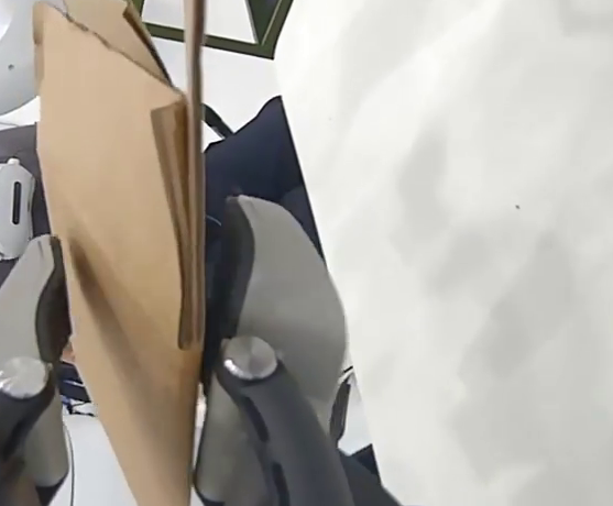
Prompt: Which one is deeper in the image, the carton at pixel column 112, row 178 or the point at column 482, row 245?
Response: point at column 482, row 245

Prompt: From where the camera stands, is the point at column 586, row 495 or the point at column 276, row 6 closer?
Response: point at column 586, row 495

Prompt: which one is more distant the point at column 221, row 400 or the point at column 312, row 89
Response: point at column 312, row 89

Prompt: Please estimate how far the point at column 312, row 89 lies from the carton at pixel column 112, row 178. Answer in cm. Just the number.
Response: 46.6

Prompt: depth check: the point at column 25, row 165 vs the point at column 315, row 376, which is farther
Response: point at column 25, row 165

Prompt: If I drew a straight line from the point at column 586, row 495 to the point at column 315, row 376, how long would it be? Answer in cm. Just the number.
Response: 21.0

